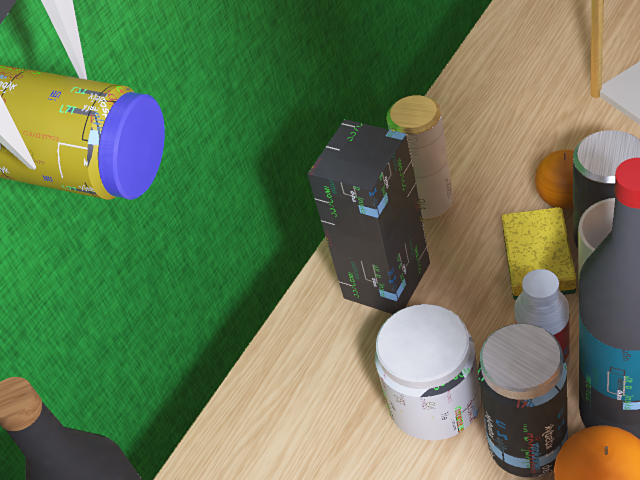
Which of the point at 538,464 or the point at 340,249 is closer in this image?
the point at 538,464

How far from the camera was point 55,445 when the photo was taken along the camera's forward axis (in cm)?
68.1

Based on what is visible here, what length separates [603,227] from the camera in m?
0.943

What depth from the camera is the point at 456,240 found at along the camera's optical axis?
1052 mm

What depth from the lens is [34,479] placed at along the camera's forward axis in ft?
2.293

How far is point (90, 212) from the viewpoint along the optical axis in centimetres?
111.4

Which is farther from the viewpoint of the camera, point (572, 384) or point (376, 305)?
point (376, 305)

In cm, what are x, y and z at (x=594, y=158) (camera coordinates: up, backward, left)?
(7.3, -92.4, -24.8)

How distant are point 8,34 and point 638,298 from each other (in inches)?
23.74

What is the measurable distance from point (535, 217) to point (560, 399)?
10.65 inches

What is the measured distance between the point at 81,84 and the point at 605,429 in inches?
18.95

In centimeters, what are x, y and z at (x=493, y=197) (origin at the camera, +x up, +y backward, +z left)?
(4.5, -107.9, -18.3)

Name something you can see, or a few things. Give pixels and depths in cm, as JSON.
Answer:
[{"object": "box", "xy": [371, 215], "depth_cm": 89.3}, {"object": "jar", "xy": [524, 398], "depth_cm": 77.3}]

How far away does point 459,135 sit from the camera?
1.147 m

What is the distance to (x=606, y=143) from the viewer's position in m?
0.933

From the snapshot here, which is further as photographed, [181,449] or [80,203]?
[80,203]

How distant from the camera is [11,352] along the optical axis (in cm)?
107.3

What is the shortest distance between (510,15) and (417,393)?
59.7 cm
